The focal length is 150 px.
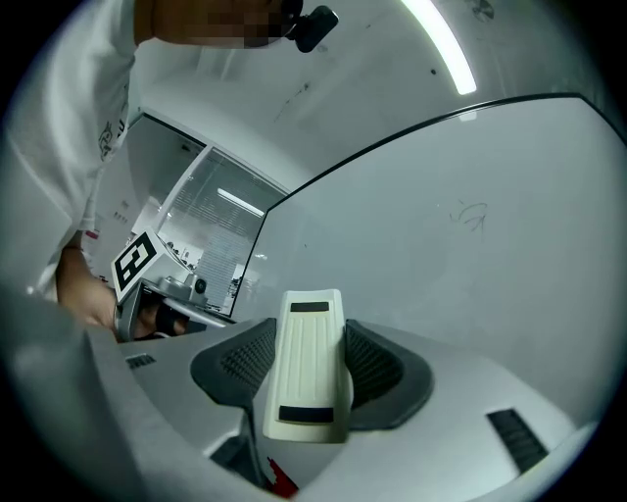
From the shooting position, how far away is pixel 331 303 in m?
0.11

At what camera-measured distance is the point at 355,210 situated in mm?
289

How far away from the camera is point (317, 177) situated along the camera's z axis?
486 mm

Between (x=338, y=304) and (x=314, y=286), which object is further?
(x=314, y=286)

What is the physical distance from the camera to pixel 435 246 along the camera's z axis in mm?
156

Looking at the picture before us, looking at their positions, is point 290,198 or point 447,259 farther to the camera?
point 290,198

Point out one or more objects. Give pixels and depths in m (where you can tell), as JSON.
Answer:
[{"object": "eraser", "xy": [313, 368], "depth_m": 0.081}, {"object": "scribble", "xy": [469, 217]}]

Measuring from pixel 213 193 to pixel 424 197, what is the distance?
150.8 centimetres

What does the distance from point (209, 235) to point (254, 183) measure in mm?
692

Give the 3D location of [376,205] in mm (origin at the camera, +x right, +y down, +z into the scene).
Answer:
(113, -82, 253)

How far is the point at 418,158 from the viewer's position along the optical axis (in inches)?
8.56

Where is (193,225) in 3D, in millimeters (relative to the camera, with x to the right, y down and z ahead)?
(-1015, -203, 1031)

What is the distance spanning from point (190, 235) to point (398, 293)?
1.42m

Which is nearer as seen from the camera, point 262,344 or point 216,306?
point 262,344

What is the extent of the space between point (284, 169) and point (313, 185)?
143.7cm

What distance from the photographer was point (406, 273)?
17.2 cm

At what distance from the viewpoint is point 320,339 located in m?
0.09

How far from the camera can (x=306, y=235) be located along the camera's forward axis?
0.38 metres
